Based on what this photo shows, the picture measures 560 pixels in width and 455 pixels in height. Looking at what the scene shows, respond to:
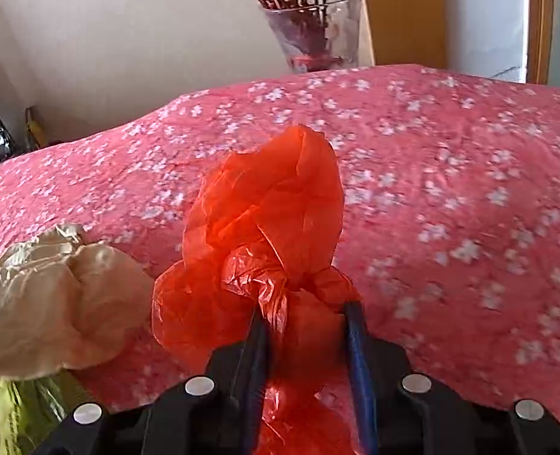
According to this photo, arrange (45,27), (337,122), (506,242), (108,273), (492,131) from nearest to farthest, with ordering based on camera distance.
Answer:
(506,242) < (108,273) < (492,131) < (337,122) < (45,27)

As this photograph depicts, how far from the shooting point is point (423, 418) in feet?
0.216

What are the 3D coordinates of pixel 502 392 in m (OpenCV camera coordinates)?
(0.082, 0.063, 0.113)

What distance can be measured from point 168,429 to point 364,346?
0.180ft

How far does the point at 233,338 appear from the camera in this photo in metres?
0.121

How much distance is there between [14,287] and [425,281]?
19.1 centimetres

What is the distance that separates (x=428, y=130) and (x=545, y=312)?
0.445 ft

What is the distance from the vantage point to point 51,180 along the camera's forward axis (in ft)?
1.048

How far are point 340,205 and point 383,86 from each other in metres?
0.146

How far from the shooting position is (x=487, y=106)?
21.7cm

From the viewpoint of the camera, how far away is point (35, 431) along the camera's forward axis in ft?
0.391

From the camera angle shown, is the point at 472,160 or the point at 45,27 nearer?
the point at 472,160

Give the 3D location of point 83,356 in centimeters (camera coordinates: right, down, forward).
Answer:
(-9.0, 5.8, 14.5)

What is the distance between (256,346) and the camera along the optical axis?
0.096 meters

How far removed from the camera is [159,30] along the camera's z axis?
0.749 metres

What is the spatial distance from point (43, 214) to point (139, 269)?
0.168 meters

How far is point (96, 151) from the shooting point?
1.062 feet

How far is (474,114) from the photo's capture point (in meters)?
0.214

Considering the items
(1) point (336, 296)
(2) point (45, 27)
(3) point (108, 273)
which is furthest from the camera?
(2) point (45, 27)

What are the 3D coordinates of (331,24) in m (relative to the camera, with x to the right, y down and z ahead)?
(0.061, -0.257, 0.421)

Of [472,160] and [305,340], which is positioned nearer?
[305,340]

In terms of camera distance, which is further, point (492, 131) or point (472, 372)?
point (492, 131)

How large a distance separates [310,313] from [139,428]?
0.197 feet
